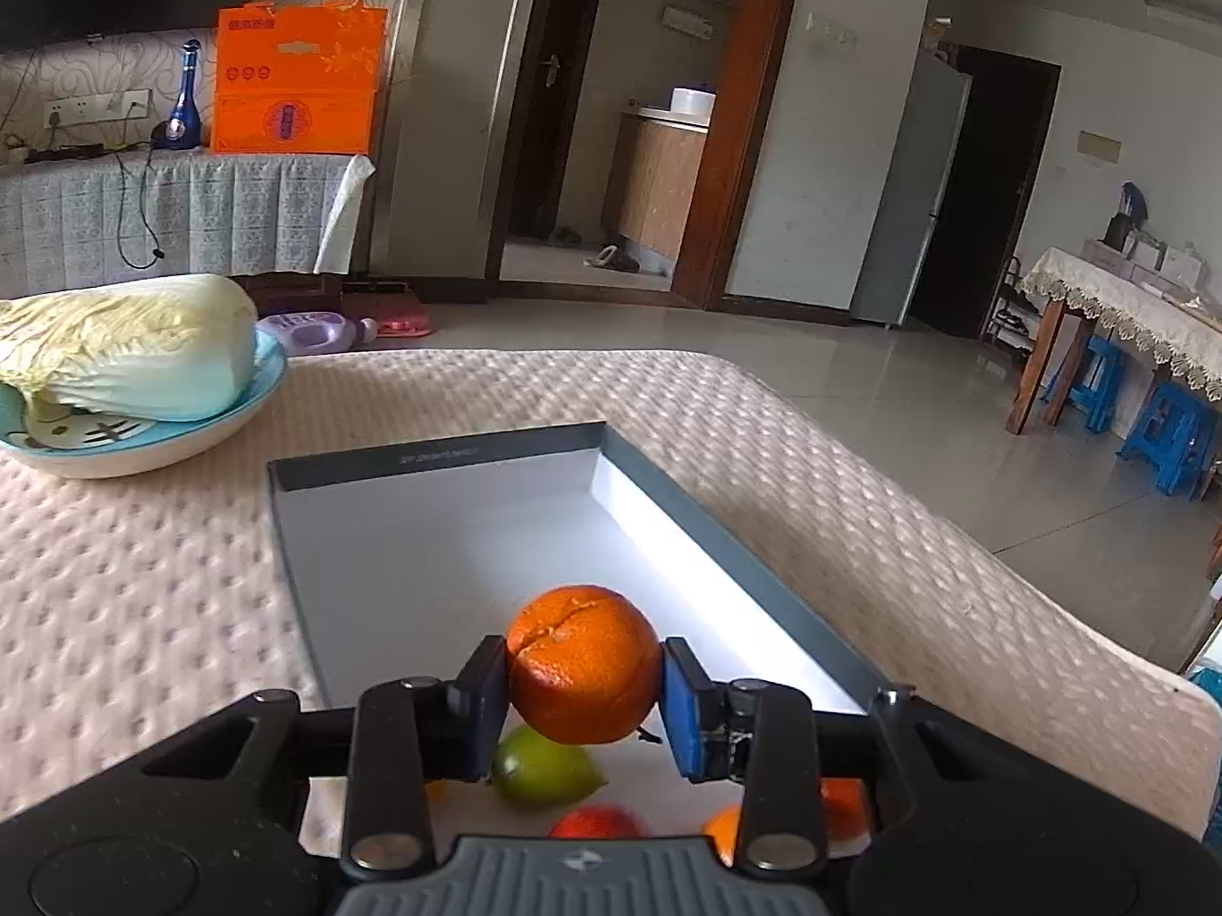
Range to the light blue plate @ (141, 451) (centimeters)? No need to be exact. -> 27 cm
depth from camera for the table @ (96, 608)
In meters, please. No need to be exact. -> 0.22 m
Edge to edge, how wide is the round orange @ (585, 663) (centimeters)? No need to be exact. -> 3 cm
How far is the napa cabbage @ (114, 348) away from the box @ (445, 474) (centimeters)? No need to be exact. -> 20 cm
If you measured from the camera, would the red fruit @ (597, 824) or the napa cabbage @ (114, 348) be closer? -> the red fruit
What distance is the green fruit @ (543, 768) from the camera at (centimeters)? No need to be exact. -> 18 cm
